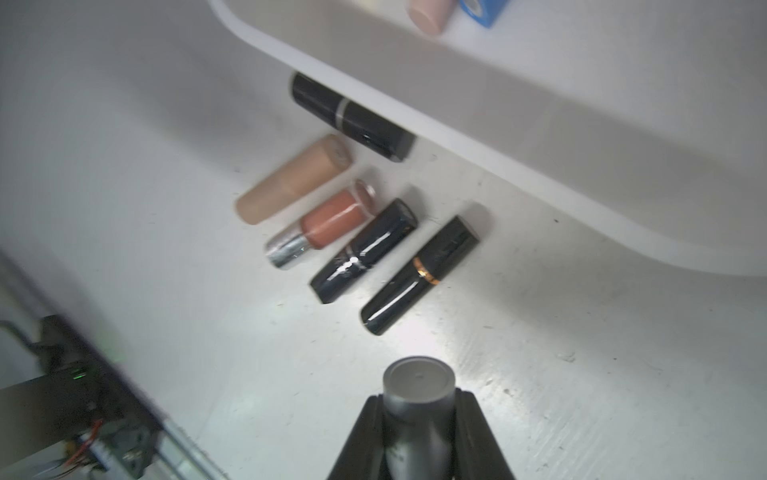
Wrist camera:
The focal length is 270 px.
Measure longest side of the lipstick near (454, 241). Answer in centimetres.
7.8
